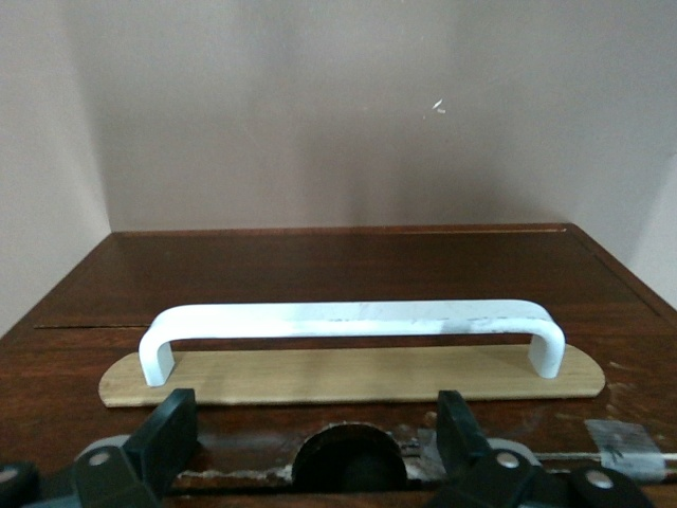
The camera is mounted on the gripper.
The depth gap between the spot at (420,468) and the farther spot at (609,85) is 12 centimetres.
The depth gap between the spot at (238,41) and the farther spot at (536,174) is 4 centimetres.
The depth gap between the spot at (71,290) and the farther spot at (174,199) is 6 centimetres.
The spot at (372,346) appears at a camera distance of 19 centimetres.
